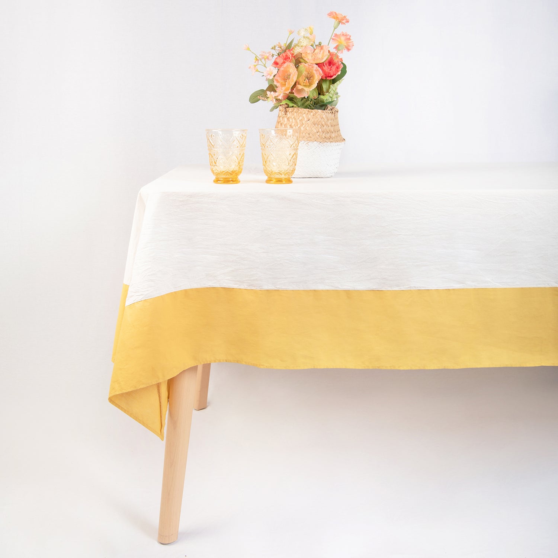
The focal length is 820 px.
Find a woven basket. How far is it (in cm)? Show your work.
Pixel: (314, 140)
Edges: (302, 108), (328, 177)
Span in the image = √((328 - 302)² + (177 - 108)²) = 74 px
Physical span ≈ 16.3 cm
Distance from the camera = focal length × physical span / span in the image = 820 × 16.3 / 74 = 180.6 cm
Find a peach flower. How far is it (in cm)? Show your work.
Pixel: (307, 79)
Edges: (298, 96), (314, 64)
Span in the image = √((314 - 298)² + (96 - 64)²) = 36 px
Physical span ≈ 7.8 cm
Distance from the camera = focal length × physical span / span in the image = 820 × 7.8 / 36 = 177.7 cm
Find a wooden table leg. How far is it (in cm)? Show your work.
Pixel: (176, 453)
Edges: (166, 543), (187, 369)
Span in the image = √((187 - 166)² + (543 - 369)²) = 175 px
Physical span ≈ 34.3 cm
Distance from the camera = focal length × physical span / span in the image = 820 × 34.3 / 175 = 160.7 cm
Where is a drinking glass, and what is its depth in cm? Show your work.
Pixel: (279, 153)
Edges: (278, 183), (279, 128)
Span in the image = √((279 - 278)² + (183 - 128)²) = 55 px
Physical span ≈ 11.3 cm
Distance from the camera = focal length × physical span / span in the image = 820 × 11.3 / 55 = 168.5 cm
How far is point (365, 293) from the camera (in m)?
1.58
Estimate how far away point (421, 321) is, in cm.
158.3
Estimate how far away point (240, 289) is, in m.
1.57
